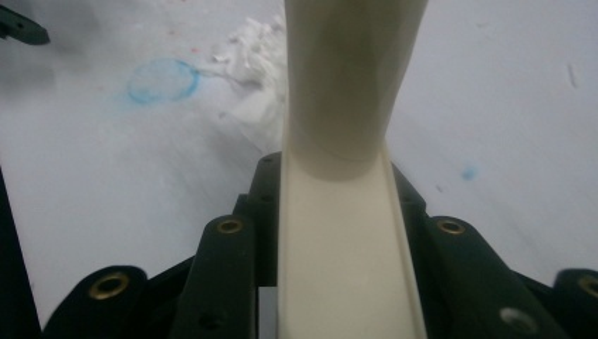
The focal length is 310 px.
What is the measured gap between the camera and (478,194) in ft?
0.58

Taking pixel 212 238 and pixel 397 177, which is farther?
pixel 397 177

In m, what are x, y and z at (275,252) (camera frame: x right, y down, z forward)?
(-0.006, 0.020, 0.076)

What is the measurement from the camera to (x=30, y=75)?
215 millimetres

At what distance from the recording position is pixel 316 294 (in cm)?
6.7

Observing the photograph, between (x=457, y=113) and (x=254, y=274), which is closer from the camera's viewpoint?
(x=254, y=274)

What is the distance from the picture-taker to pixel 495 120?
0.670ft

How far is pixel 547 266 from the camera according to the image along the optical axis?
15.6 cm

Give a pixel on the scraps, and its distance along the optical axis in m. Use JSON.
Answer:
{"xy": [258, 48], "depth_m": 0.230}

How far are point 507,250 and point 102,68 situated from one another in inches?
11.15

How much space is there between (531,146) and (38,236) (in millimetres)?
290

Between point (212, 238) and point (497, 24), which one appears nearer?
point (212, 238)

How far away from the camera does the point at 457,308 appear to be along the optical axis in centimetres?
5.4

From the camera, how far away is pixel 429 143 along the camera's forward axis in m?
0.19

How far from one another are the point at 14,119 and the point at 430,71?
0.934ft

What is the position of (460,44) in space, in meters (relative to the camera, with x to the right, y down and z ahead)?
(0.129, -0.099, 0.243)

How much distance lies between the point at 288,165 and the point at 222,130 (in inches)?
4.60

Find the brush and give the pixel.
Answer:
(346, 141)

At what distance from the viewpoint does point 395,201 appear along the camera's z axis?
0.08 meters
